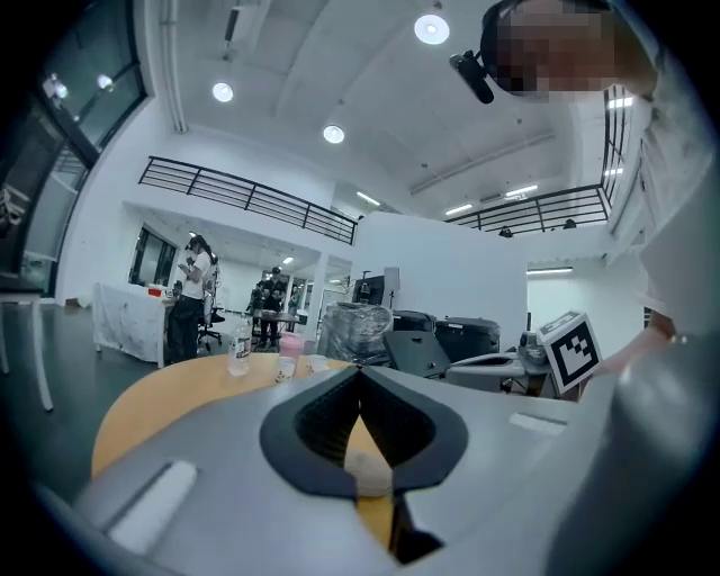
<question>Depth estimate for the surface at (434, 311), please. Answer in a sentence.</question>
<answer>The estimated depth of the surface at (434, 311) from the camera is 2.37 metres.</answer>
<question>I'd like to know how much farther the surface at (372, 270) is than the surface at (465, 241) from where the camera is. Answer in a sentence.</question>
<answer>The distance from the camera to the surface at (372, 270) exceeds that to the surface at (465, 241) by 1.48 metres.</answer>
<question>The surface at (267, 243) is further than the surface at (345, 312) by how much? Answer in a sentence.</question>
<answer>From the viewpoint, the surface at (267, 243) is farther than the surface at (345, 312) by approximately 2.69 metres.</answer>
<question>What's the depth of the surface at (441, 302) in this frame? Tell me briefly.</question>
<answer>The surface at (441, 302) is at a depth of 2.33 metres.</answer>
